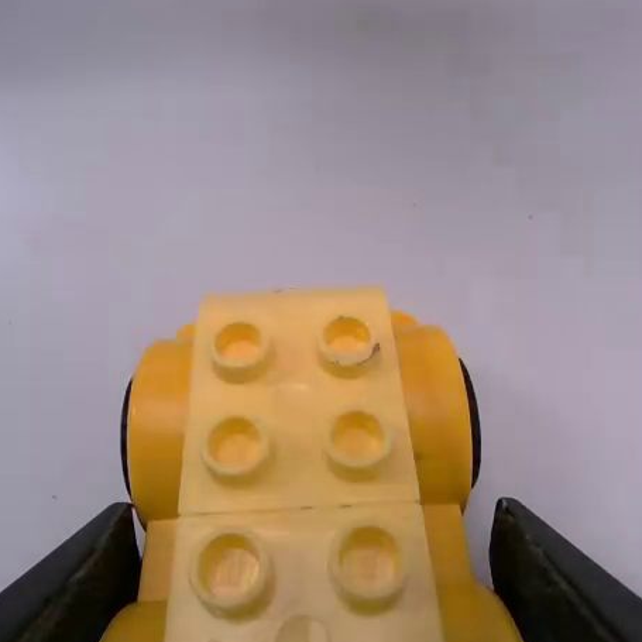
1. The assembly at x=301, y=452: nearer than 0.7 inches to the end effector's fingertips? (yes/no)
no
